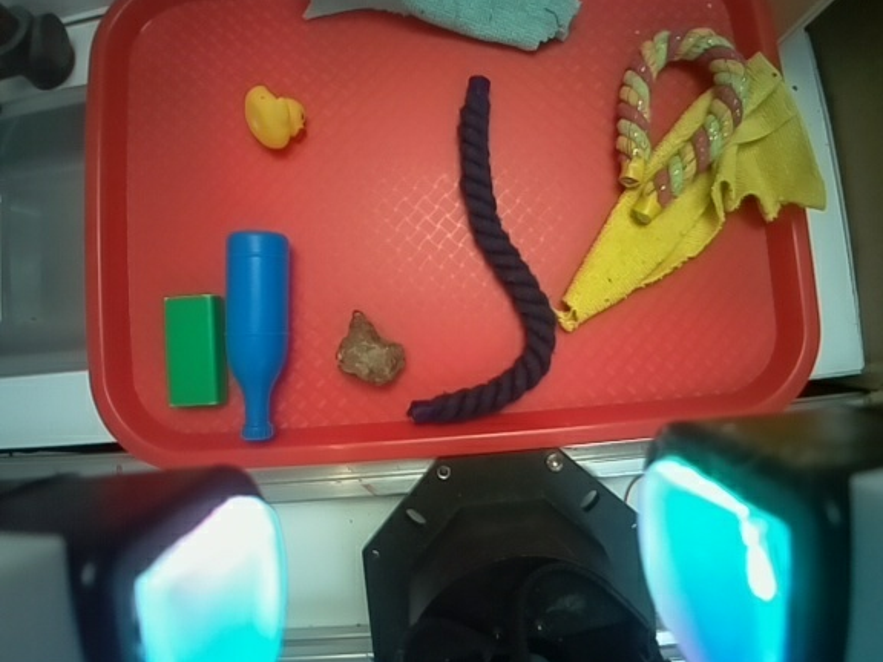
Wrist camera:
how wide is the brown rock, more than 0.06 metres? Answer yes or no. No
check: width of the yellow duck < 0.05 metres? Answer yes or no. Yes
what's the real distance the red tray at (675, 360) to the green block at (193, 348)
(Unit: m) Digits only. 0.263
